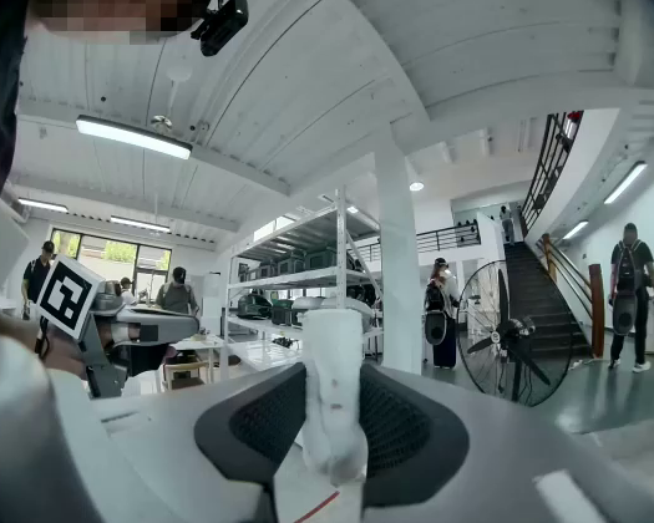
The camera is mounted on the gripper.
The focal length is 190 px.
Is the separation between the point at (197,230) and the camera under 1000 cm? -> Yes
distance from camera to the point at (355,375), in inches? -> ~3.5 in
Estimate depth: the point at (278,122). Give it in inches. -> ~60.8 in
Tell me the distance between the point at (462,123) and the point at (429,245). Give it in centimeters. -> ~522.5 cm
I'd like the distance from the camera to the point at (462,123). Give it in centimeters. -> ~110.2 cm
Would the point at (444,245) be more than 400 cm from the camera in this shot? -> Yes
